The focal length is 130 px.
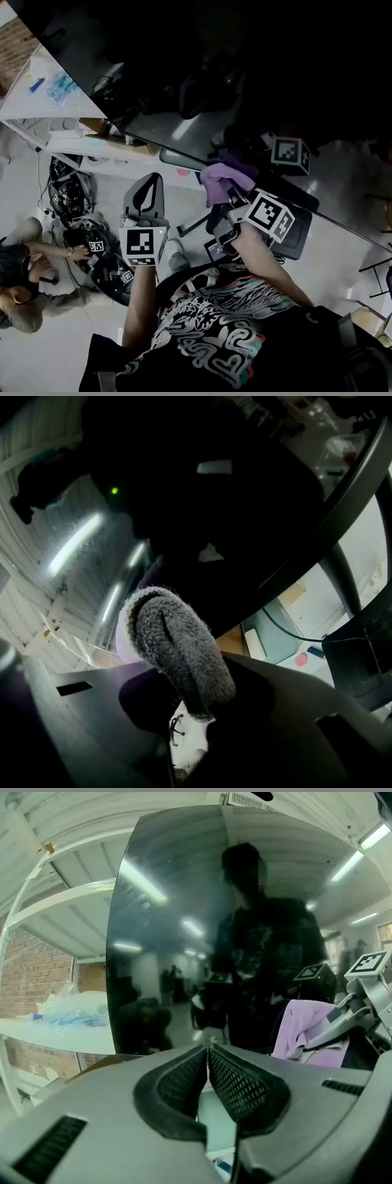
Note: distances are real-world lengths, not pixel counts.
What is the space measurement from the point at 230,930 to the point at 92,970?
3.713 ft

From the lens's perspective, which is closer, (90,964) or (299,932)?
(299,932)

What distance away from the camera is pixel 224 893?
18.4 centimetres

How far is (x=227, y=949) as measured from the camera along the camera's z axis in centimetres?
18.9

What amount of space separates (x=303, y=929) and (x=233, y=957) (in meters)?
0.156

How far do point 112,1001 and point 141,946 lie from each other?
106mm

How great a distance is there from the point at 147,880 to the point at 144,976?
0.194 metres

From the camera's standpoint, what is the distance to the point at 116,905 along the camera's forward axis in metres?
0.199

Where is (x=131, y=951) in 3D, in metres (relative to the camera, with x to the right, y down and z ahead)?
(-0.109, -0.061, 0.199)

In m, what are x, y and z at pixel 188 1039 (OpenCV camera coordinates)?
(-0.012, 0.082, 0.198)

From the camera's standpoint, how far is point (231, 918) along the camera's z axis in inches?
7.31

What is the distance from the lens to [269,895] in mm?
176

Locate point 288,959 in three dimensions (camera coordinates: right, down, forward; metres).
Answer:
(0.161, -0.049, 0.184)

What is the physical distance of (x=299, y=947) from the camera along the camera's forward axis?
0.181 meters

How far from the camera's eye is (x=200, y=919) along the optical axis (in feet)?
0.623

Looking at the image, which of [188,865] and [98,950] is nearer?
[188,865]

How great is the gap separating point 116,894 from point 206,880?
0.595 feet

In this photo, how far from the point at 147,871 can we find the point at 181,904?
0.392 feet

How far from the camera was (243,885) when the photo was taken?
179 millimetres

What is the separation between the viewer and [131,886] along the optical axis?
198mm

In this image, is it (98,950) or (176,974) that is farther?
(98,950)
